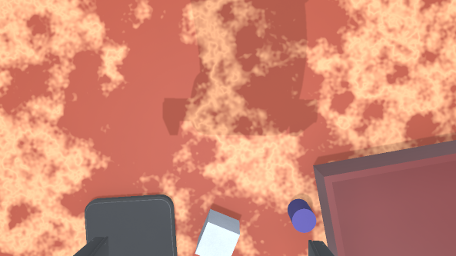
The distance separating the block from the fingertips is 11.8 centimetres.
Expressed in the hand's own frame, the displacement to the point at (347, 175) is 9.2 centimetres right, 0.1 centimetres up and 10.3 centimetres forward.
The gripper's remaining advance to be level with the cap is 11.3 centimetres.
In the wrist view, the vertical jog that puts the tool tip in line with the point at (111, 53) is 9.0 centimetres up.
